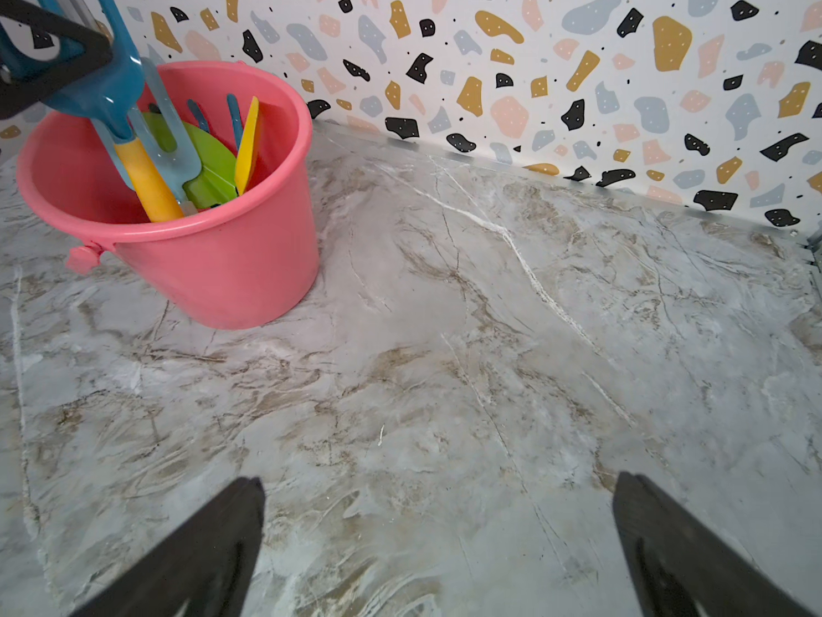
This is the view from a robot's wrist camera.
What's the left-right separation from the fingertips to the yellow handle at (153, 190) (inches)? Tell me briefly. 9.2 inches left, approximately.
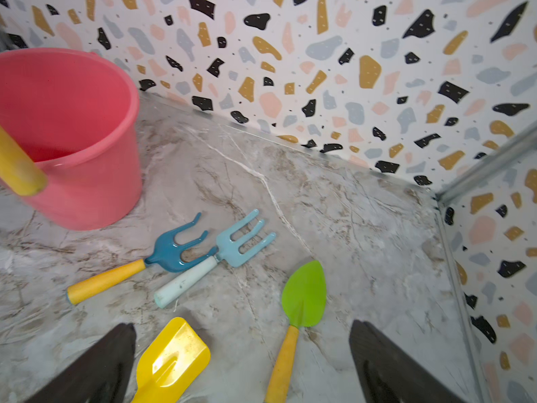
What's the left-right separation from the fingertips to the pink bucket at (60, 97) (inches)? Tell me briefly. 11.4 inches left, approximately.
